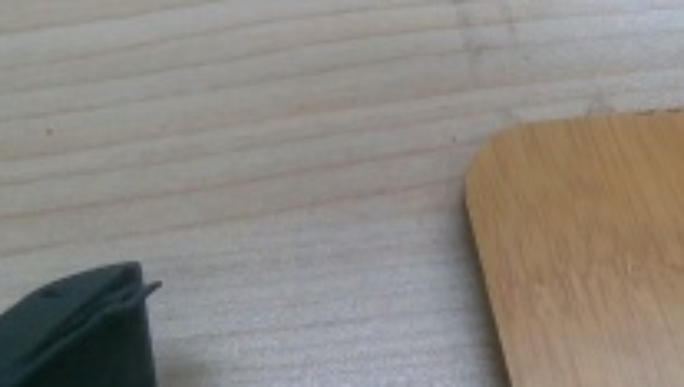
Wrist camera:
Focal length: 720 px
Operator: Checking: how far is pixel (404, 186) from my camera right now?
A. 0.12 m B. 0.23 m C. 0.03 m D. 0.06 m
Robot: A
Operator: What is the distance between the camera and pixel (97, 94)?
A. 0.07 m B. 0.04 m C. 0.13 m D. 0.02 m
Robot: C
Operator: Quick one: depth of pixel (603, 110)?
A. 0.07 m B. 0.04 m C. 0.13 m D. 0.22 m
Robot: C
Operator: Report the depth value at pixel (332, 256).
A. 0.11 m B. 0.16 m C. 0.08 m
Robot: A
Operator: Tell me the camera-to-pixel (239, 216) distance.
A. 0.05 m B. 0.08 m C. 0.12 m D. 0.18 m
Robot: C
